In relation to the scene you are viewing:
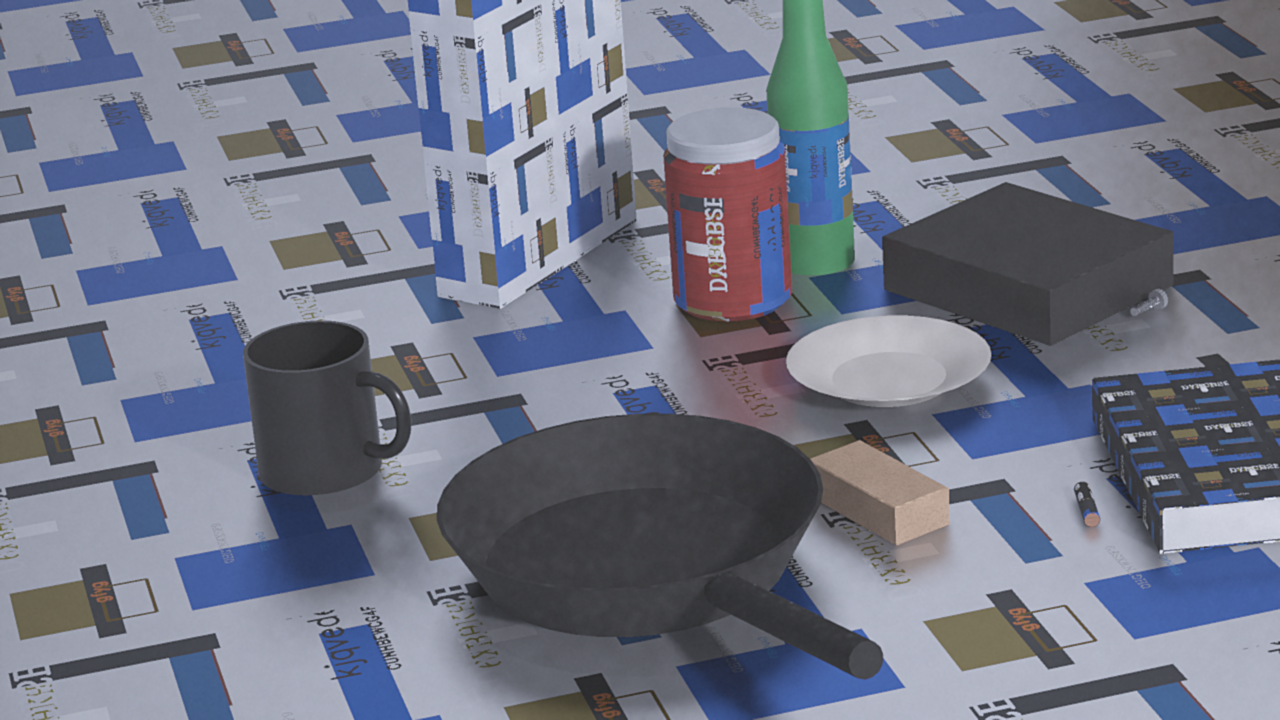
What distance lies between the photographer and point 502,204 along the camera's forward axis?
7.768 feet

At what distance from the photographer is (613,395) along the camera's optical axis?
7.347 ft

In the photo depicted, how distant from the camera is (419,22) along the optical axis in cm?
232.4

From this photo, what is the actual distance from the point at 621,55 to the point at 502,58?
0.16 m

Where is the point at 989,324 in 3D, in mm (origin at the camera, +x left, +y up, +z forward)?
(-249, 25, 2302)

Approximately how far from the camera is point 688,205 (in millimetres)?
2308

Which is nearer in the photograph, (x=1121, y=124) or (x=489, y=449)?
(x=489, y=449)

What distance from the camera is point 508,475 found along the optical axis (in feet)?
6.79

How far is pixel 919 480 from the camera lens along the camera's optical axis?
2029 mm

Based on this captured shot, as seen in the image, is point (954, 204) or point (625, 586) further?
point (954, 204)

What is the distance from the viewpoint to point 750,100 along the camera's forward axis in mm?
2764

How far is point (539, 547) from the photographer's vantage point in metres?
2.03

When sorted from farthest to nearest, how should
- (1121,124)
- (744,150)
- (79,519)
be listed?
(1121,124)
(744,150)
(79,519)

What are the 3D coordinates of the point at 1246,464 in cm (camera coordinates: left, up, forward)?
(-37.8, -6.5, 201.1)

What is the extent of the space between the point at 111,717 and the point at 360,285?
0.63 meters

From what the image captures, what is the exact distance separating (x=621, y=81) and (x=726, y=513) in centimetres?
52.6

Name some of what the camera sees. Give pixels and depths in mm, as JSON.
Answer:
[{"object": "bolt", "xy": [1153, 301], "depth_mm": 2301}, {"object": "box", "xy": [1028, 262], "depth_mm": 2292}]

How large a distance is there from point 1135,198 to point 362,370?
69.7cm
